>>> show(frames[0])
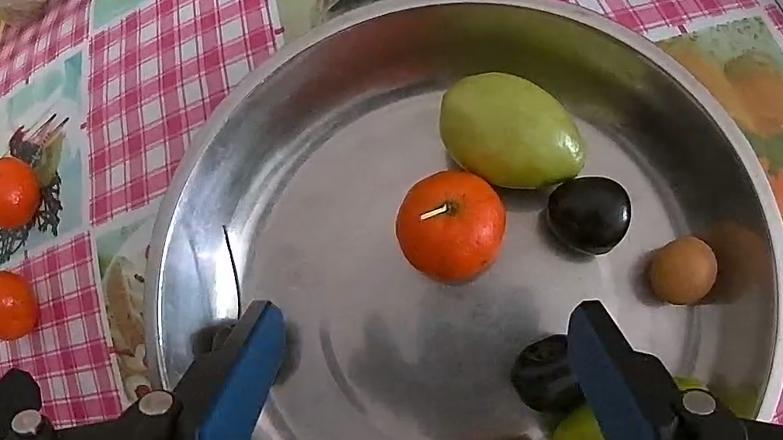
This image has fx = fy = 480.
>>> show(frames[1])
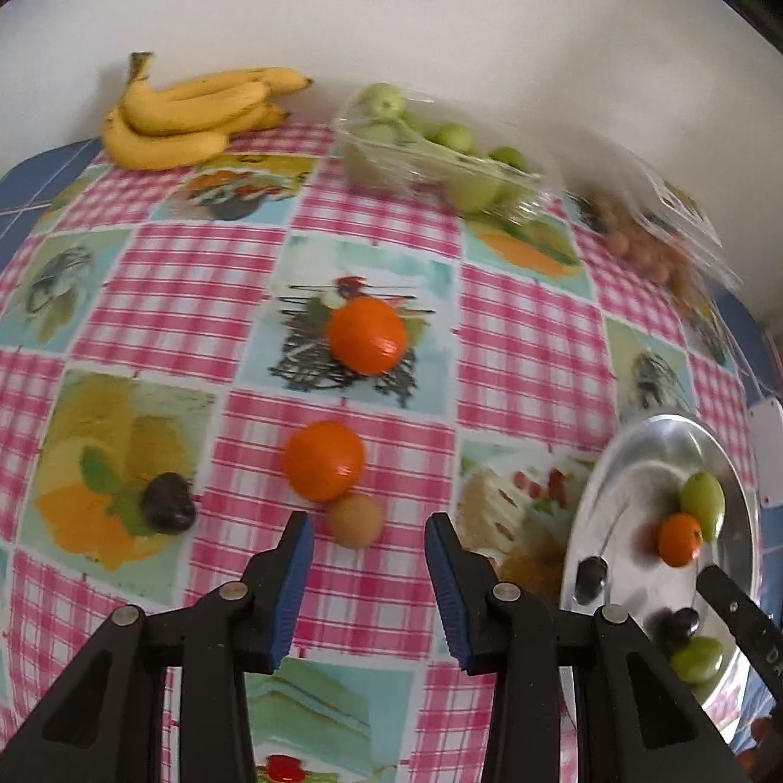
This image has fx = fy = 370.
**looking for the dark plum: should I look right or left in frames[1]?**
left

